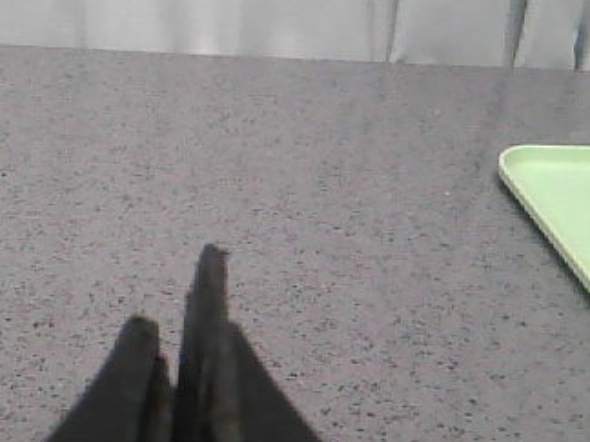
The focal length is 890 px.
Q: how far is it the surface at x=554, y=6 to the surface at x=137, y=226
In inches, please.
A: 17.8 inches
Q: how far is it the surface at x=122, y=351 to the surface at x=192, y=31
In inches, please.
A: 26.1 inches
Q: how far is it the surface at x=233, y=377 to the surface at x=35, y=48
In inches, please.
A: 26.6 inches
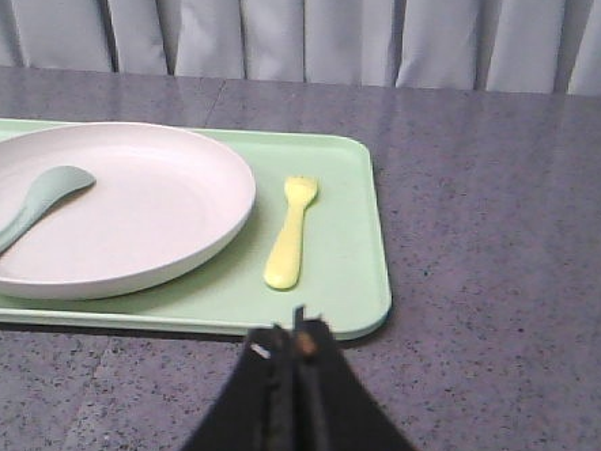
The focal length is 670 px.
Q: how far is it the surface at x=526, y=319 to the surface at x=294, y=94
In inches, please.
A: 15.7 inches
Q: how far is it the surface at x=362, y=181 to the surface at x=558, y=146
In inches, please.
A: 8.4 inches
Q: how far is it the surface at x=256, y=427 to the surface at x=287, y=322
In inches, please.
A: 12.4 inches
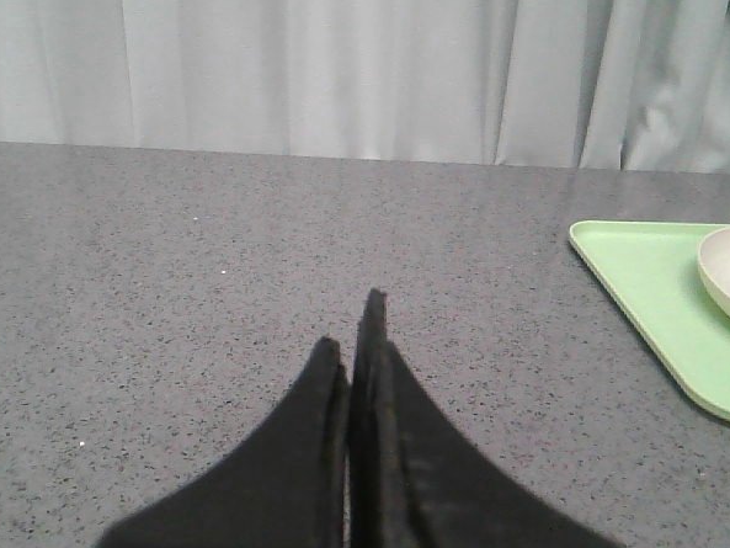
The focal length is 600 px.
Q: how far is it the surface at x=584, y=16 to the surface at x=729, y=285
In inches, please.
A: 13.5 inches
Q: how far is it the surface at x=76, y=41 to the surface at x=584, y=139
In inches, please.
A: 24.0 inches
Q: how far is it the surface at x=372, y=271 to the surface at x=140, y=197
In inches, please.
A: 10.4 inches
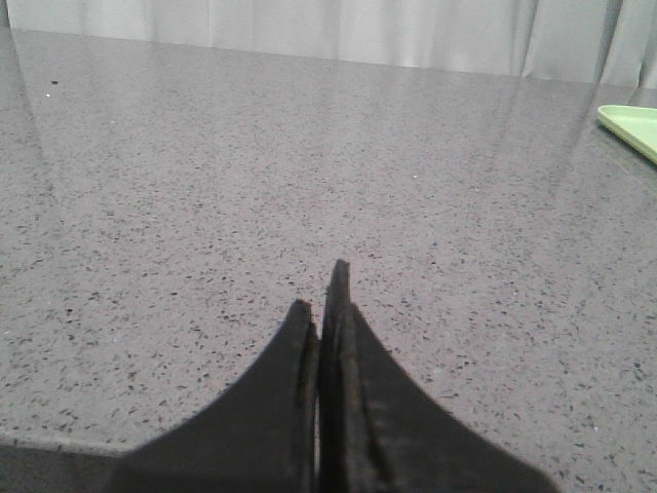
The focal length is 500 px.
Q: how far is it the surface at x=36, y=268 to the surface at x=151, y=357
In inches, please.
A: 3.4 inches
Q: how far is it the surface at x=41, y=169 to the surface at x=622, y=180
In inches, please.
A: 16.6 inches
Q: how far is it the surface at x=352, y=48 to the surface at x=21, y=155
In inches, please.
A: 19.1 inches
